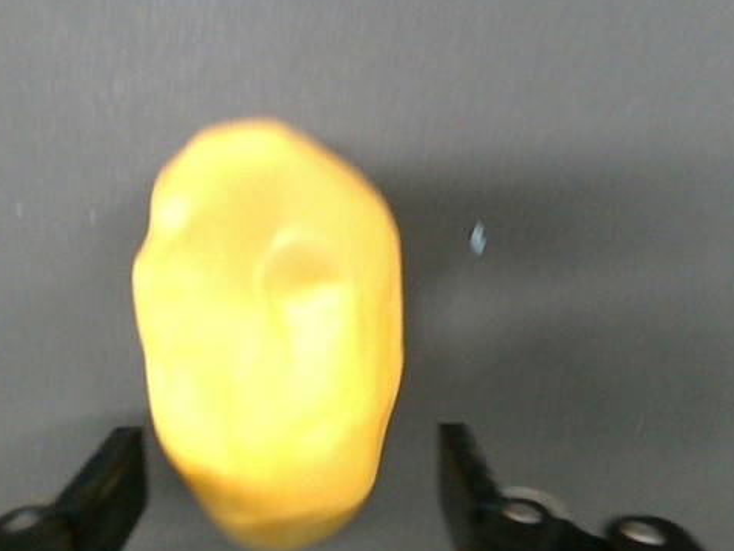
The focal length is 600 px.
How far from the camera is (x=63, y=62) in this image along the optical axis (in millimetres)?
146

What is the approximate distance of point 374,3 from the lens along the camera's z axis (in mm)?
149

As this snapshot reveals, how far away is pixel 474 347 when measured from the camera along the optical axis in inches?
6.81

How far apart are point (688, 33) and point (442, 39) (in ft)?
0.213

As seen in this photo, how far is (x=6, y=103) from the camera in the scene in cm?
14.8

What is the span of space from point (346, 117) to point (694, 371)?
12.5 cm

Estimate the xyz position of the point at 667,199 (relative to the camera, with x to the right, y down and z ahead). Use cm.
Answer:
(8.2, -2.1, 16.7)

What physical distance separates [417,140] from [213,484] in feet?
0.320

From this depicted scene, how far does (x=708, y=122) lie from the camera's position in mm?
163

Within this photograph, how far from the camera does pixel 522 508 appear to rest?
115mm

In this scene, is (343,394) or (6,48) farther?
(6,48)

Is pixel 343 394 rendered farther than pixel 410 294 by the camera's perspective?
No

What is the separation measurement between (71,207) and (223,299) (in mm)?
70

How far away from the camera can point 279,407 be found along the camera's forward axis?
0.389 feet

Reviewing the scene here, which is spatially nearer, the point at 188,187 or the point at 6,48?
the point at 188,187

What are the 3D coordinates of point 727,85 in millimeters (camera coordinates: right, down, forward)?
(96, -51, 161)

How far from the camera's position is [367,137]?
0.157 m

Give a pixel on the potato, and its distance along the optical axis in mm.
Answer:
(268,334), 115 mm
